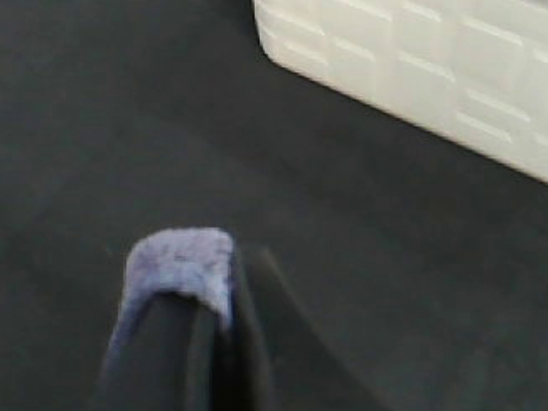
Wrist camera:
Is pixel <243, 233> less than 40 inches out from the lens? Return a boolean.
True
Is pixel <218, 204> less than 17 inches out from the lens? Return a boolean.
False
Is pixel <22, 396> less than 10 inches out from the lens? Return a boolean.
False
